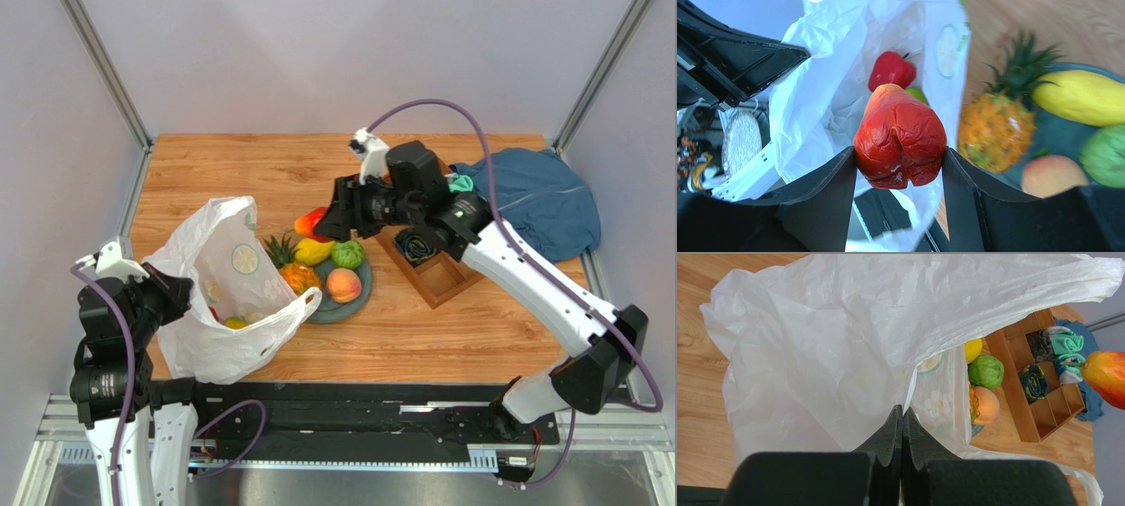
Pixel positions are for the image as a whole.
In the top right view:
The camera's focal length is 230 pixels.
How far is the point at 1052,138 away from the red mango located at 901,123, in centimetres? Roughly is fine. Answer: I'd say 30 cm.
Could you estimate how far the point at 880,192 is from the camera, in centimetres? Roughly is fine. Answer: Roughly 48 cm.
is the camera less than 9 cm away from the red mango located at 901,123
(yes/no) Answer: No.
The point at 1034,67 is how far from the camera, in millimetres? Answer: The camera is 282 mm from the point at 1034,67.
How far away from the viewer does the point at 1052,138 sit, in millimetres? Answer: Approximately 325 mm.
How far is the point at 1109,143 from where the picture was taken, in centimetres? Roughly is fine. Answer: 24 cm from the camera.
